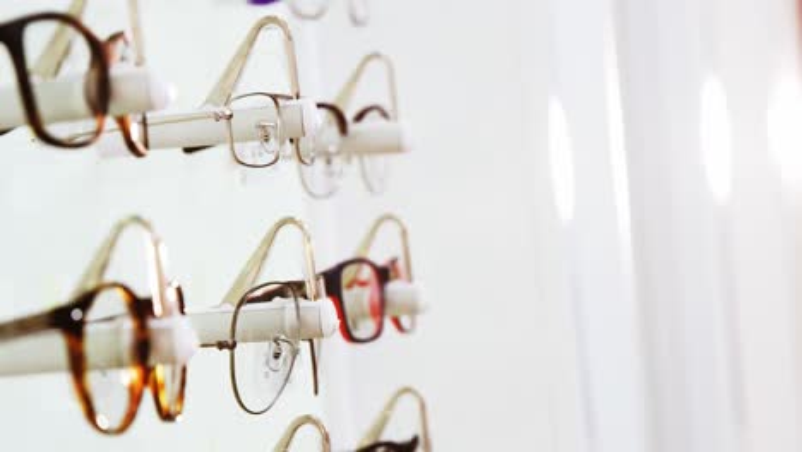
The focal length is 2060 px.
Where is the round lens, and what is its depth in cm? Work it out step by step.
Position in the image: (113, 358)
Edges: (110, 286), (115, 428)
Size in pixels = sqrt((115 - 110)^2 + (428 - 286)^2) = 142 px
Real size ≈ 4.5 cm
Depth = focal length * real size / size in pixels = 2060 * 4.5 / 142 = 65.3 cm
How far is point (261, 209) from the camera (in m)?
0.94
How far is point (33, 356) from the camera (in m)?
0.65
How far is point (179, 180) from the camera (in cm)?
88.7
